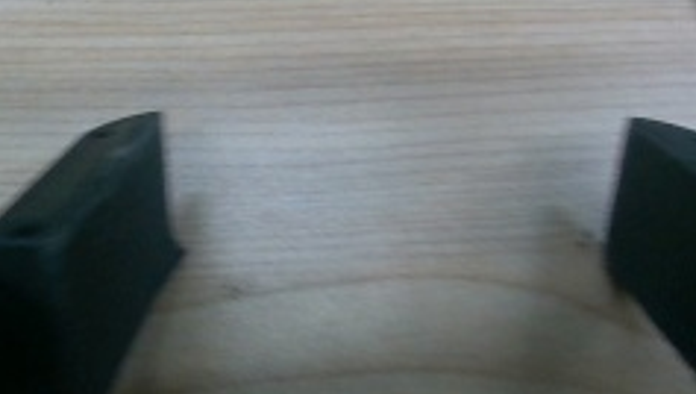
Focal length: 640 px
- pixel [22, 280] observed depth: 6.1 cm
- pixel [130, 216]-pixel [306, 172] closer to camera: pixel [130, 216]
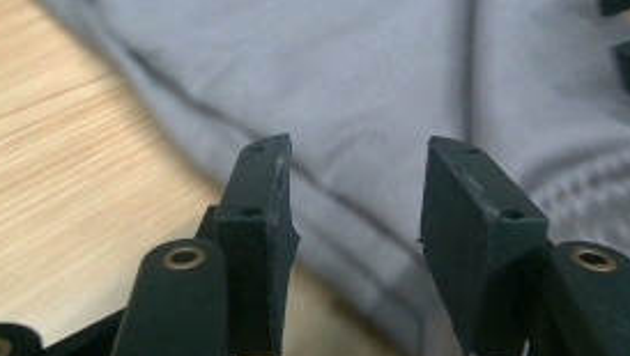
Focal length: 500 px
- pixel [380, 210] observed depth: 13.8 cm
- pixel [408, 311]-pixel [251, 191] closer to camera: pixel [251, 191]
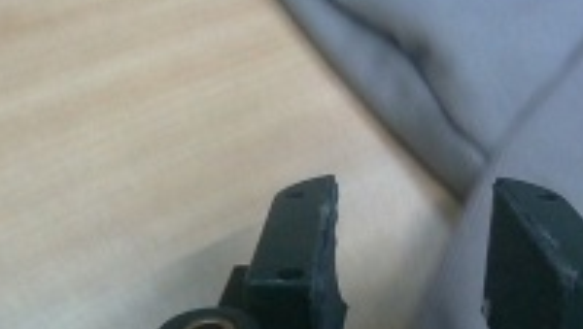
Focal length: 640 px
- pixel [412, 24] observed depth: 15.7 cm
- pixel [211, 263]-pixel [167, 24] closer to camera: pixel [211, 263]
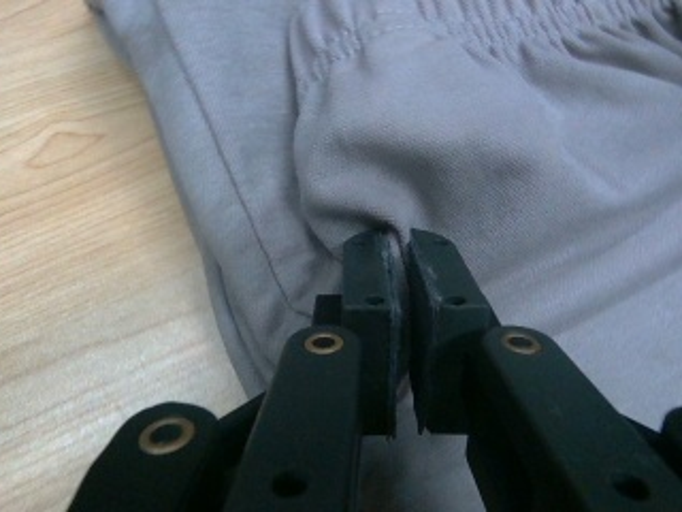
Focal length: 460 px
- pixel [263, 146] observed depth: 10.8 cm
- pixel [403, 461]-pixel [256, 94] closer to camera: pixel [403, 461]
